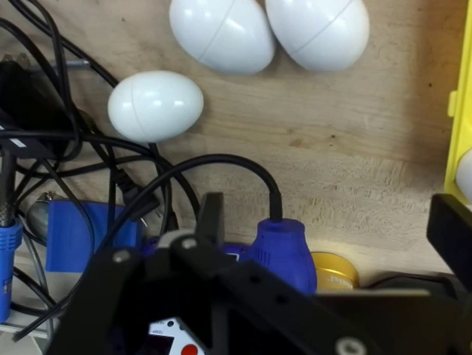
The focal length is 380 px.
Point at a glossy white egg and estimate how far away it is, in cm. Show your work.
Pixel: (314, 7)
Edge pixels: (270, 25), (369, 25)
Size in the image = 369 - 270 = 99 px
Physical size: about 5.0 cm
Distance = focal length * physical size / size in the image = 380 * 5.0 / 99 = 19.2 cm
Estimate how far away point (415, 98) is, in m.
0.244
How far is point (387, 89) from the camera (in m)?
0.243
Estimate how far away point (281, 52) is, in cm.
23.9
